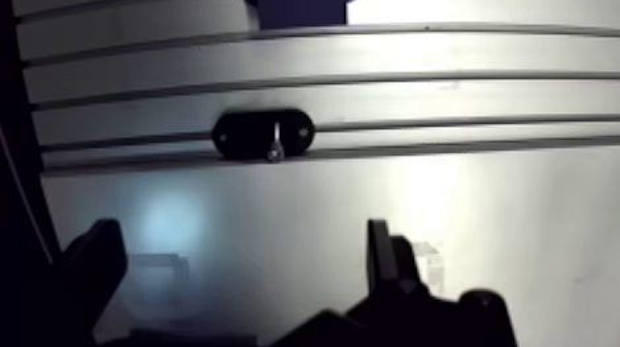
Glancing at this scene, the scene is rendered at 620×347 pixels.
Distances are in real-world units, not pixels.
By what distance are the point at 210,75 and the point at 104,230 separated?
360 millimetres

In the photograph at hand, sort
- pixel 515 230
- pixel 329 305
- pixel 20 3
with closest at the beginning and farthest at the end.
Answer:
1. pixel 20 3
2. pixel 515 230
3. pixel 329 305

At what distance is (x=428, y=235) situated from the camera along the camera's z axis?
55.7cm

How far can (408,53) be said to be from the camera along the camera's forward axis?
0.49 m

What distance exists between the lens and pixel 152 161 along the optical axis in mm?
532

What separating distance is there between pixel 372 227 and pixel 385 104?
36.7 cm

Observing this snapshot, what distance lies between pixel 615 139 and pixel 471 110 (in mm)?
193

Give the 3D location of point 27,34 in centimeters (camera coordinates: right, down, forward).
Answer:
(-30.9, -14.9, 47.3)

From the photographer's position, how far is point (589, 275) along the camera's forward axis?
1.912 ft

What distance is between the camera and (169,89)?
1.659ft

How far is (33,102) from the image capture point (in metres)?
0.50

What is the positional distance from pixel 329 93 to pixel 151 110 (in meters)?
0.19

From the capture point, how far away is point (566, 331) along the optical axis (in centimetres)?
62.1

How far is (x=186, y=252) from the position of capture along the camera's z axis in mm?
567

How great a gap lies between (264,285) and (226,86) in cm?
23.6

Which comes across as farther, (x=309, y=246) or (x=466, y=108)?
(x=309, y=246)

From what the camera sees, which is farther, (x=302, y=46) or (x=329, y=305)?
(x=329, y=305)

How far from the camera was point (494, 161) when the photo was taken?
20.59 inches

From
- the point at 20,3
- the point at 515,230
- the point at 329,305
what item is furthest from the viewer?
the point at 329,305

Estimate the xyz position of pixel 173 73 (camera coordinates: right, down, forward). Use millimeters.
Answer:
(-139, -102, 495)

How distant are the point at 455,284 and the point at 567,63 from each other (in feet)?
0.95

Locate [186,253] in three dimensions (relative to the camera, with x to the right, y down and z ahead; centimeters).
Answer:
(-14.2, 9.2, 56.7)

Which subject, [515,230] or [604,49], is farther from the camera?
[515,230]
